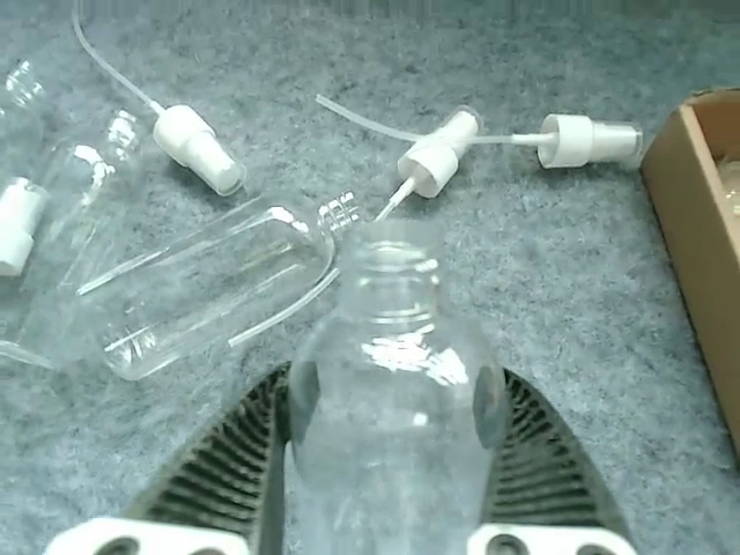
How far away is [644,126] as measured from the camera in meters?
0.26

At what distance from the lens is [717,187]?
0.20 metres

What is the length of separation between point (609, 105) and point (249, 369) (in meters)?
0.21

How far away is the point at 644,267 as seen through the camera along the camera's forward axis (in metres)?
0.23

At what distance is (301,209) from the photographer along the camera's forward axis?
0.799 ft

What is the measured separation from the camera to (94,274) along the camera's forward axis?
23.3cm

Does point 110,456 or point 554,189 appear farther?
point 554,189

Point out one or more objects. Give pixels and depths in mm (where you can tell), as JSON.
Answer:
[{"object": "clear bottle", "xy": [392, 348]}, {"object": "grey carpet", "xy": [544, 301], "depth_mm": 224}]

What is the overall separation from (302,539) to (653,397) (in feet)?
0.47

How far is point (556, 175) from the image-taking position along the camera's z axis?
0.810 ft

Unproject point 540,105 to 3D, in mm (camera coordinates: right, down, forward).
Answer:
(79, -87, 262)

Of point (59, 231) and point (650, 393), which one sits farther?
point (59, 231)

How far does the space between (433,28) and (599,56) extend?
3.48 inches

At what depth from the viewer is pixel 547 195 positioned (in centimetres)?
24.3

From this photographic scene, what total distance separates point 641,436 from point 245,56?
10.25 inches

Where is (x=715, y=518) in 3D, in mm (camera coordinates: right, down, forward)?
(123, 89, 192)

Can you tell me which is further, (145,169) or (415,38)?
(415,38)

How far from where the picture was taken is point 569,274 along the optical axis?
0.749 feet
